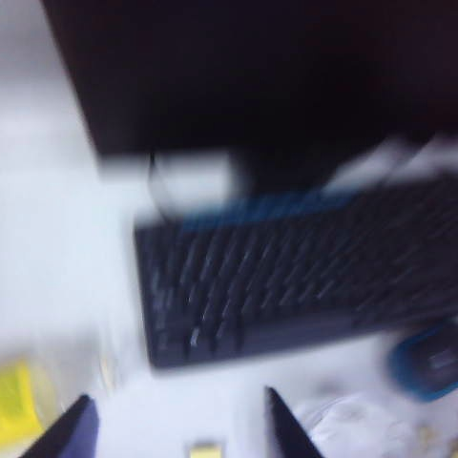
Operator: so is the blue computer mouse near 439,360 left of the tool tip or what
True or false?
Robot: false
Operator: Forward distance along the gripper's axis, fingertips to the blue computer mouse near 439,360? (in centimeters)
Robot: 21.0 cm
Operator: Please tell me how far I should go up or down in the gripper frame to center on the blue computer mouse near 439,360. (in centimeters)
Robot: 20.0 cm down
